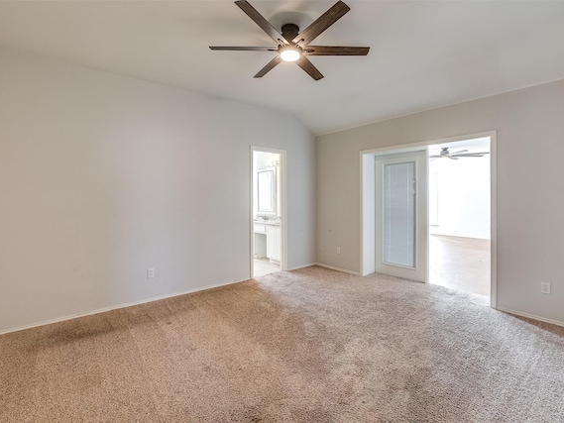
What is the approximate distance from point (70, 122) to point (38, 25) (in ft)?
3.03

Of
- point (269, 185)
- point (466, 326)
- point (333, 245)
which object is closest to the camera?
point (466, 326)

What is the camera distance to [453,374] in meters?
1.97

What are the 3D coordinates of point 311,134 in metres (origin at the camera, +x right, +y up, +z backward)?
(0.58, 1.48, -5.24)

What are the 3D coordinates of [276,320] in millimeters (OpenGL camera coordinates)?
(-56, -1179, -2984)

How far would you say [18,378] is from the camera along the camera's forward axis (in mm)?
2114

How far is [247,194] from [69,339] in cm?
267

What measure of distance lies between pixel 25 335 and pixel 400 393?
11.2ft

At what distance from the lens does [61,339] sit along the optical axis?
269cm

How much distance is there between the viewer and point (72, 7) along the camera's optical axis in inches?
87.5

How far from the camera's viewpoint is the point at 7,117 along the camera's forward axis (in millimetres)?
2826

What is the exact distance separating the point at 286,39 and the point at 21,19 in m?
2.21

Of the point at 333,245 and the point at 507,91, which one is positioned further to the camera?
the point at 333,245

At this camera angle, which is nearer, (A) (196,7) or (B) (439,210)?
(A) (196,7)

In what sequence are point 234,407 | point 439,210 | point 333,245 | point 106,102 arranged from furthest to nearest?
point 439,210 → point 333,245 → point 106,102 → point 234,407

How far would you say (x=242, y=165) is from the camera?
432 cm

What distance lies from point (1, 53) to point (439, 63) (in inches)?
173

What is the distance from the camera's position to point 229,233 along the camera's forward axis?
4245mm

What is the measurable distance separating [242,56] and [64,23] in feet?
4.91

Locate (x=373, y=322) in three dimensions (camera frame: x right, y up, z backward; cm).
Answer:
(97, -117, -286)

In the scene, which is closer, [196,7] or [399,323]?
[196,7]

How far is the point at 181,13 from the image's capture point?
2.25 meters

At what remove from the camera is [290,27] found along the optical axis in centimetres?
229
